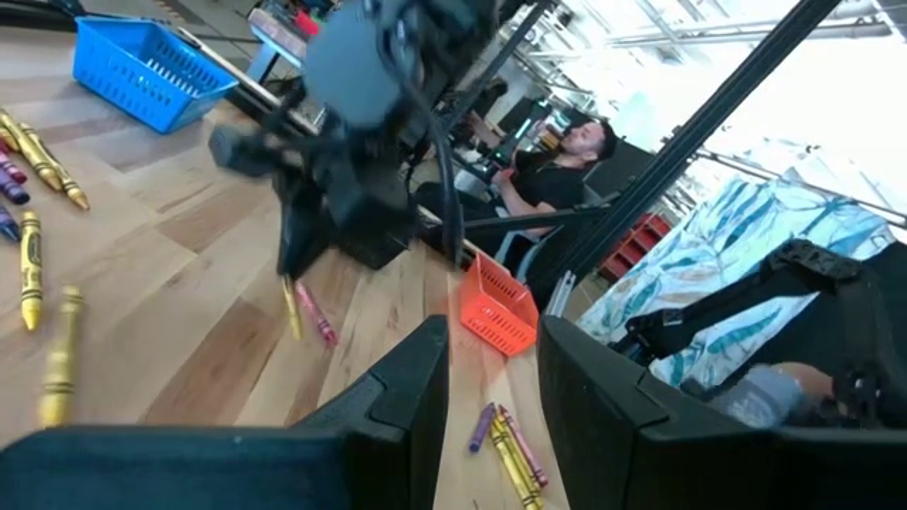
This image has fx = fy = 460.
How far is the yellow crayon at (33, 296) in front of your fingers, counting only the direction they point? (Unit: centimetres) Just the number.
12.7

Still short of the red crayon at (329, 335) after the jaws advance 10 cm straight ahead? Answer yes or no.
yes

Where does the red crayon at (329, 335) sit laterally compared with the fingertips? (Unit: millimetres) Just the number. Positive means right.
-123

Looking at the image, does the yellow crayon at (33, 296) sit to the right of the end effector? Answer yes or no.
no

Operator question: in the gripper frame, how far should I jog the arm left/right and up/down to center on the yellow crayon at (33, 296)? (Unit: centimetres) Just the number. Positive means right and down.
[-24.1, 4.8]

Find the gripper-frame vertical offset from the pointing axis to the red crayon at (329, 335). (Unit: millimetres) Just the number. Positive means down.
145

